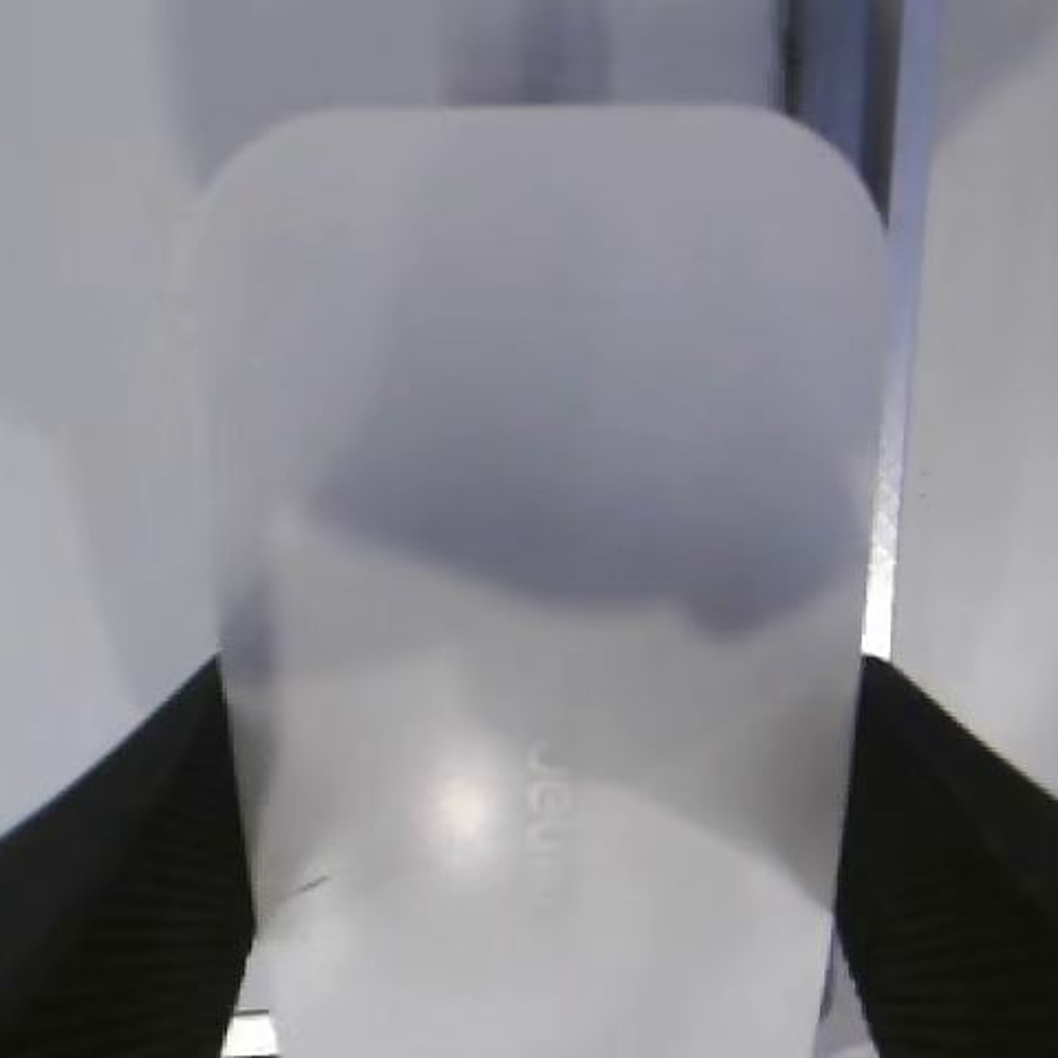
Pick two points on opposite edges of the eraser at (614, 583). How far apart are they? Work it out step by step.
Physical size ~ 5.8 cm
Edges: (221, 583), (860, 583)
Size in pixels = 860 - 221 = 639 px
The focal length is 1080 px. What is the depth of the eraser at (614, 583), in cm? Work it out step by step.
Depth = focal length * physical size / size in pixels = 1080 * 5.8 / 639 = 9.8 cm
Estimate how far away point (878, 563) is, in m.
0.162
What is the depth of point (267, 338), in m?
0.091
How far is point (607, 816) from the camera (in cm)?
10.6
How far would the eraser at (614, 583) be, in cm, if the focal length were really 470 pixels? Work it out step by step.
Depth = focal length * physical size / size in pixels = 470 * 5.8 / 639 = 4.3 cm
